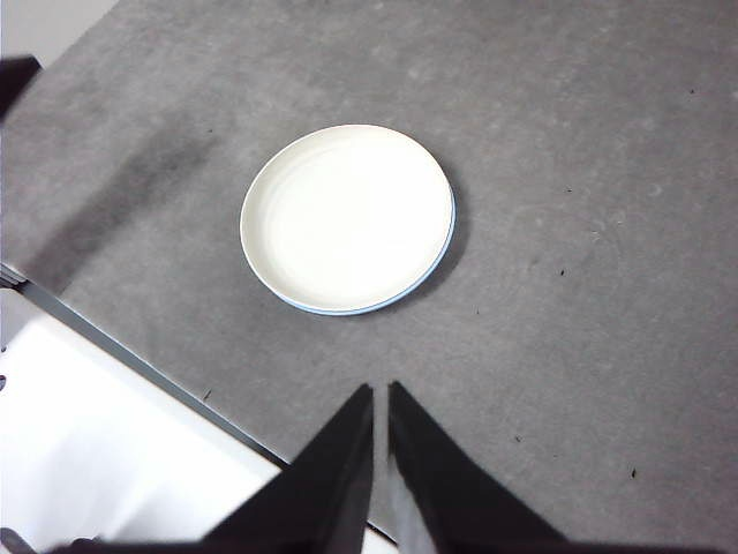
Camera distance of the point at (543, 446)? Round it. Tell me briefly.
Maybe 39cm.

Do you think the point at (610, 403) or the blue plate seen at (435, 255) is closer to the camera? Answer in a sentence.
The closer one is the point at (610, 403).

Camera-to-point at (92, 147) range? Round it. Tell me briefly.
Approximately 65cm.

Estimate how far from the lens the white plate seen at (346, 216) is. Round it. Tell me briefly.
51cm, roughly.

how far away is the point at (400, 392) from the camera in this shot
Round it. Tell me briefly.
Close to 12cm.

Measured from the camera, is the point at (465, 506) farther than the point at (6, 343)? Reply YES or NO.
NO

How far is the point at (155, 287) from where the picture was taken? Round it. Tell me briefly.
53cm.

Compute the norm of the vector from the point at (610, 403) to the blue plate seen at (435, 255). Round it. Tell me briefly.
approx 18cm

